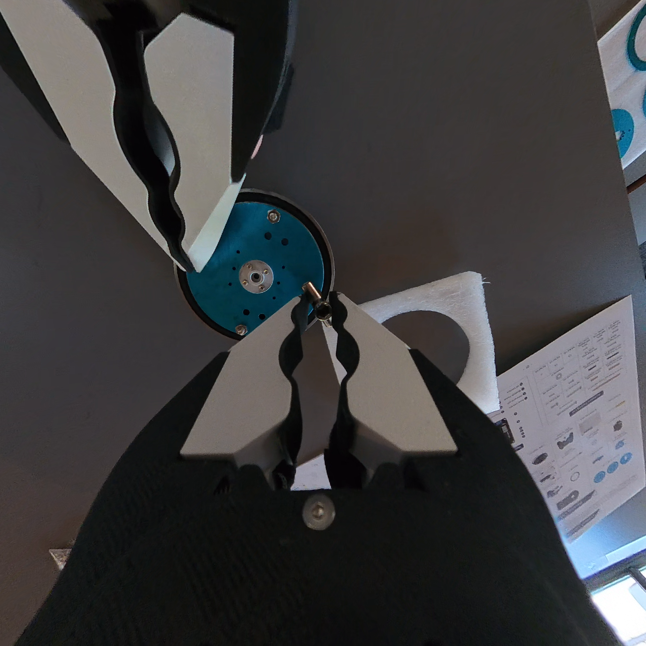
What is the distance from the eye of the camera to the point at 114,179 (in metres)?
0.104

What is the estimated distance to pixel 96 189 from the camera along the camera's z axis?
15.9 cm

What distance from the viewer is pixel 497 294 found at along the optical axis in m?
0.214

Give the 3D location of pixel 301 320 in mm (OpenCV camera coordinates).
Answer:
(-10, -1, 129)

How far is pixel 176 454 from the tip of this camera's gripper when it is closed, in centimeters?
10.5

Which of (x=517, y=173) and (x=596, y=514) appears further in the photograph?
(x=596, y=514)

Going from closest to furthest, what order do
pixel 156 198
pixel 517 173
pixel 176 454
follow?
pixel 176 454 → pixel 156 198 → pixel 517 173

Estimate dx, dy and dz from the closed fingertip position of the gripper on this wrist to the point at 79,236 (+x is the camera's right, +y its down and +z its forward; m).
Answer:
(-0.148, -0.041, 0.014)

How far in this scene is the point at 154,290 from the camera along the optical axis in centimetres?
18.4

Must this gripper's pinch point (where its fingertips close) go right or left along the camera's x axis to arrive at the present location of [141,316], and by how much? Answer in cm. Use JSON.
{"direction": "left", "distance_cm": 12.6}

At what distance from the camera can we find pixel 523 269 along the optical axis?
20.8 cm

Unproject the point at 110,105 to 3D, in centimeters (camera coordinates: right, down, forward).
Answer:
(-6.7, -6.9, 8.6)

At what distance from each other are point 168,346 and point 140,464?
157 millimetres

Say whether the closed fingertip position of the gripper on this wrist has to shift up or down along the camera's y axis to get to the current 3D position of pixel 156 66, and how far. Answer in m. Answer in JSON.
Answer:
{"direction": "up", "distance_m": 0.060}

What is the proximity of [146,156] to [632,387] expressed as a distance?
427mm

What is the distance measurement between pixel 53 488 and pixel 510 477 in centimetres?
34.5

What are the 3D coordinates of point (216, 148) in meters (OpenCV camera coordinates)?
(-0.037, -0.060, 0.093)

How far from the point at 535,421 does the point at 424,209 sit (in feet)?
0.736

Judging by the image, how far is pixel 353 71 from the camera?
0.152m

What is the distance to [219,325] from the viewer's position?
16.9 centimetres

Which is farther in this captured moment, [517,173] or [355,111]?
[517,173]

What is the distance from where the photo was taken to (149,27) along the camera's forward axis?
8.4 centimetres

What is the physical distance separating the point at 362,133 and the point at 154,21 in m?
0.113

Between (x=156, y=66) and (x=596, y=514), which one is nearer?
(x=156, y=66)

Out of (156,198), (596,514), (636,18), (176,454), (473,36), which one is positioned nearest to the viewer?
(176,454)

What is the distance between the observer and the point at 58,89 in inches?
3.29

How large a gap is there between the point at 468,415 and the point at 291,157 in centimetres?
16.5
